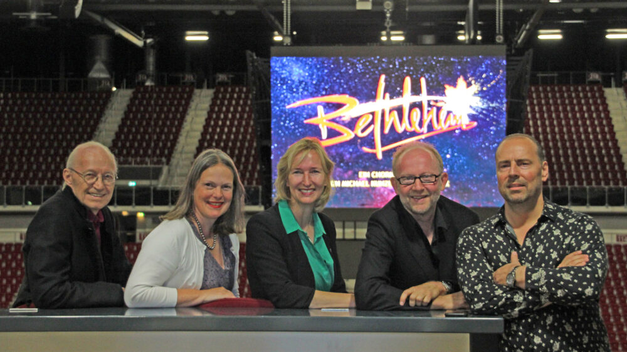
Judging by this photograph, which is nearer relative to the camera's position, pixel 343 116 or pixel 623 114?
pixel 343 116

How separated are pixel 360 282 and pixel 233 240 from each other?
638 millimetres

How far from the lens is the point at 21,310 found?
86.5 inches

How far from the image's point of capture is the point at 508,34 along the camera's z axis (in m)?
18.8

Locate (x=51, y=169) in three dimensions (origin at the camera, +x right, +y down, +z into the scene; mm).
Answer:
(-5706, -143, 14945)

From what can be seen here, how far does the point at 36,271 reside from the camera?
2.43 m

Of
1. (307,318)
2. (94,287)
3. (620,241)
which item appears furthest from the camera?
(620,241)

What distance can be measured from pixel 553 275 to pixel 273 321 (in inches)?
33.3

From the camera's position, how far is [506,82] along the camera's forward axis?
7.32 meters

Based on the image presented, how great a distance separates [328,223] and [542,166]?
37.6 inches

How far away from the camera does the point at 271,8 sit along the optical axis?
14.4 m

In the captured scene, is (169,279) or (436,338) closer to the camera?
(436,338)

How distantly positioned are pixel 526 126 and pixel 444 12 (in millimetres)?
3330

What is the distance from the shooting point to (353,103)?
7508 mm

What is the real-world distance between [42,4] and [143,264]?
28.5ft

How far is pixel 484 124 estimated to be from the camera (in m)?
7.44

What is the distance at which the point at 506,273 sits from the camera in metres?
2.15

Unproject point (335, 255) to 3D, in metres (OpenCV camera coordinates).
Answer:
(0.09, 0.34, 2.89)

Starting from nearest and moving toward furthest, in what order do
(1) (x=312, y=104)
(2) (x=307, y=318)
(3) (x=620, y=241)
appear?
(2) (x=307, y=318) → (1) (x=312, y=104) → (3) (x=620, y=241)

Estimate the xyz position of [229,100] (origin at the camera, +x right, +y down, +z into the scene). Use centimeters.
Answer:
(-220, -197, 1789)

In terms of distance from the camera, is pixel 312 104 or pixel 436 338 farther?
pixel 312 104

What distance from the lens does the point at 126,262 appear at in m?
3.01

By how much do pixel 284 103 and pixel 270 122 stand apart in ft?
0.84
